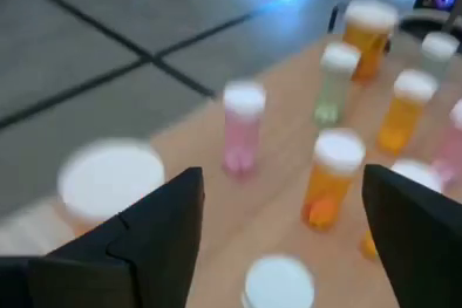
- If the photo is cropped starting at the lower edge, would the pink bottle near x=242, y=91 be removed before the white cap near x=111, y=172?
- No.
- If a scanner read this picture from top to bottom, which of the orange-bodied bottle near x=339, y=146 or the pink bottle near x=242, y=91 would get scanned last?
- The orange-bodied bottle.
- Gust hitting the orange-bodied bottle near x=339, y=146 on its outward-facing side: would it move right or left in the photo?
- Left.
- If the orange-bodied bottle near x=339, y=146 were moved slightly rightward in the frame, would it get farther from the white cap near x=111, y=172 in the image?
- Yes.
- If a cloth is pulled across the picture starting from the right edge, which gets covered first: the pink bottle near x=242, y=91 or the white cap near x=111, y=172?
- The pink bottle.
